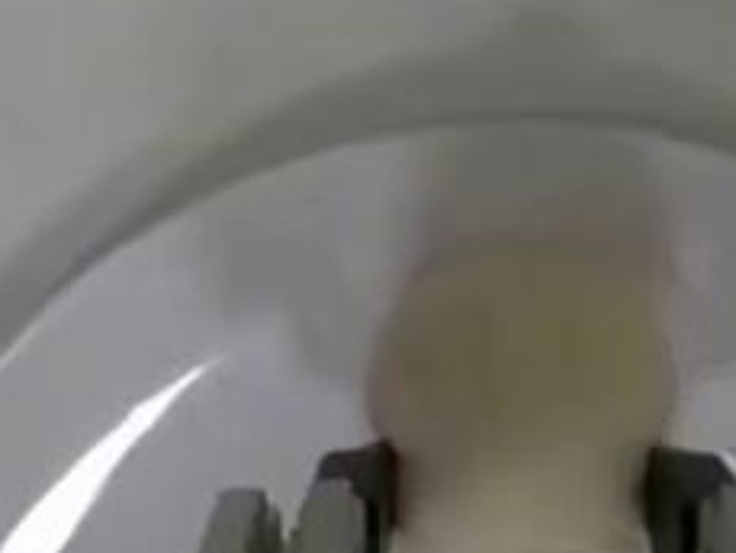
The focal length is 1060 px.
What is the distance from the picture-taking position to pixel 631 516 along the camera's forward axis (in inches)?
8.76

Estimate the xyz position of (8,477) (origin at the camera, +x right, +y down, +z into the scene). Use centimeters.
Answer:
(-8.0, 4.5, 24.7)

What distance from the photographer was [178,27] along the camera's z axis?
26.4cm

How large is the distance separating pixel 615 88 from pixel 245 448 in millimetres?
124

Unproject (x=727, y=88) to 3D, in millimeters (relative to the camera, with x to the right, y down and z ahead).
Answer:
(89, -46, 251)

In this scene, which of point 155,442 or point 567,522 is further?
point 155,442

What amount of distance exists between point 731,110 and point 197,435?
5.91 inches

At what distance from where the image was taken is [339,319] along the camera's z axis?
0.25 meters

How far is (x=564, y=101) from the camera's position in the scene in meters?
0.26

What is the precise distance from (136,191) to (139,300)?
0.04 m

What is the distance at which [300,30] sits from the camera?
261mm

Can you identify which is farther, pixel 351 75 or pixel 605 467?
pixel 351 75

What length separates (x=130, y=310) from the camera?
0.24 meters

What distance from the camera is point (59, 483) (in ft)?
0.82

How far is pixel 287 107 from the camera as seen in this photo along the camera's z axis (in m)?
0.26

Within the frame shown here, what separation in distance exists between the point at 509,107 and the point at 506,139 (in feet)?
0.10

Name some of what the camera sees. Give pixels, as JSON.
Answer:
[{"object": "baozi", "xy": [522, 413]}]
